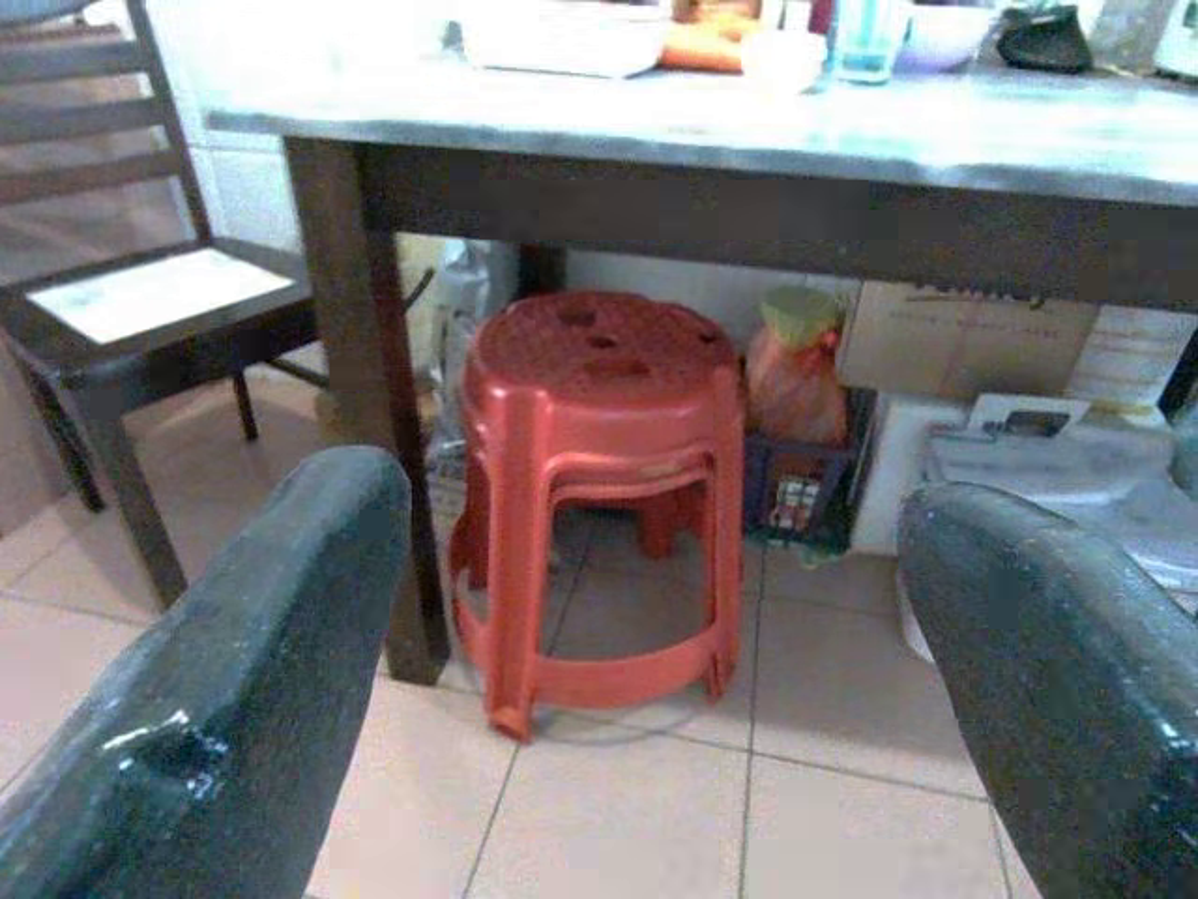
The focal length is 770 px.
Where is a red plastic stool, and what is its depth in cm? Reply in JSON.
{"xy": [601, 397], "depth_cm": 72.9}
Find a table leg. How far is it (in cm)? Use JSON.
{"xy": [350, 261], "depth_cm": 65.8}
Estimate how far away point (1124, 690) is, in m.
0.062
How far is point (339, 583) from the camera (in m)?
0.077
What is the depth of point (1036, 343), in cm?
100.9
